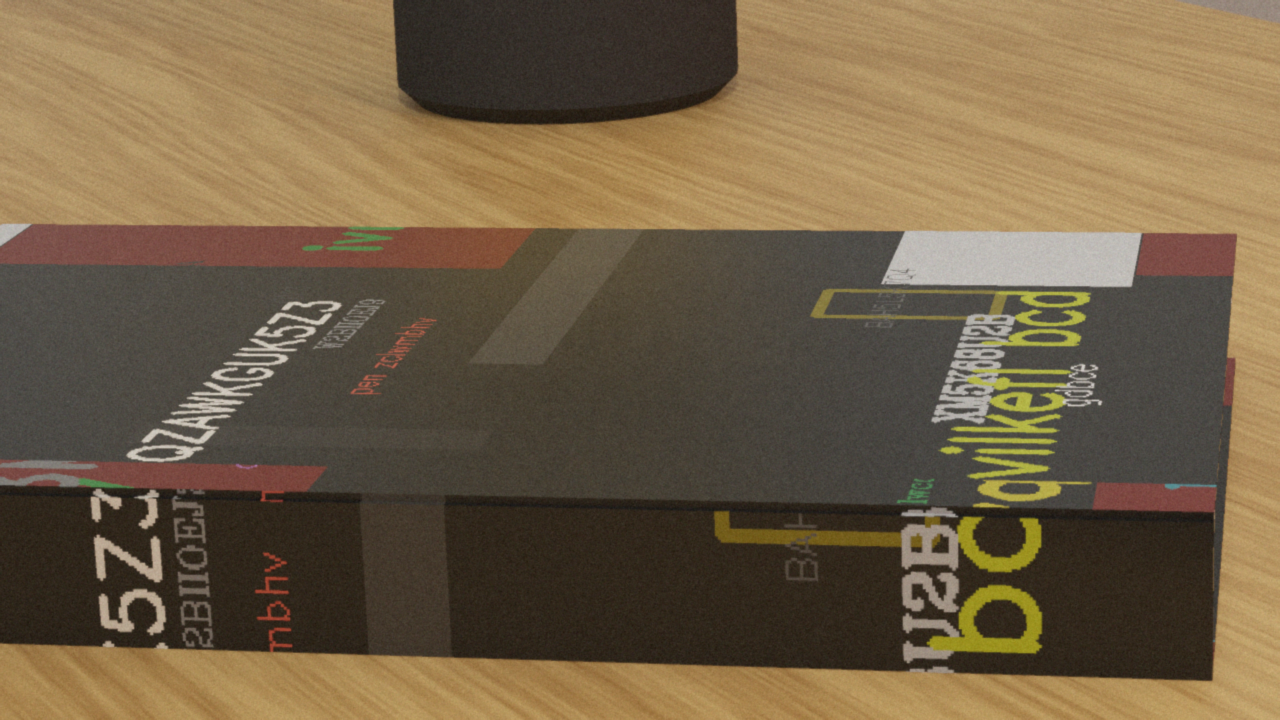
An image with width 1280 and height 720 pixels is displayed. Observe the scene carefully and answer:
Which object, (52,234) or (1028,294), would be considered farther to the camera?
(52,234)

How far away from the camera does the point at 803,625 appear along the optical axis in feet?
1.388

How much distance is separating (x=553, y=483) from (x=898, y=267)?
112 millimetres

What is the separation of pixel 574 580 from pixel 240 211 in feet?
0.846

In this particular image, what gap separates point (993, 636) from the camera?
41.9 cm

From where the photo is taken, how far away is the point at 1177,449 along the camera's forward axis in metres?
0.435

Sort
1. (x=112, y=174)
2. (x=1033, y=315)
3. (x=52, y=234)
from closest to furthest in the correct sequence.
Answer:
1. (x=1033, y=315)
2. (x=52, y=234)
3. (x=112, y=174)

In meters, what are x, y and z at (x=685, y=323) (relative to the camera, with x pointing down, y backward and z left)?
(-0.005, -0.500, -0.006)

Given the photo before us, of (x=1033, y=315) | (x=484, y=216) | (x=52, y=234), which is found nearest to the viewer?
(x=1033, y=315)

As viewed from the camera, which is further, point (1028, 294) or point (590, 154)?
point (590, 154)

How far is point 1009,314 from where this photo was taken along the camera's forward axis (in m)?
0.499

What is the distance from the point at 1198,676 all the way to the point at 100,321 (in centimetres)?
18.0

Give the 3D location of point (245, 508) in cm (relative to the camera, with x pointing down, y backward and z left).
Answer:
(1.8, -43.2, 4.9)

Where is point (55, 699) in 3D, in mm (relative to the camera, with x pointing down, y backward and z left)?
(41, -424, 71)

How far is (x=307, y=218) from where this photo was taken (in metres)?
0.662

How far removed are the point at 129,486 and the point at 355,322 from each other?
7.8cm

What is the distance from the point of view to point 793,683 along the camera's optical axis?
0.420 m

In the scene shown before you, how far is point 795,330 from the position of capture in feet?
1.623

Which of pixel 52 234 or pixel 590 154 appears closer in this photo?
pixel 52 234

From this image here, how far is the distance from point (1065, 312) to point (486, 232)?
0.342 ft

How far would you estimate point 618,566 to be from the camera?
42.5 cm

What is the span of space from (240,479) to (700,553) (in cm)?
5.9

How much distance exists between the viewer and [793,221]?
2.117 feet
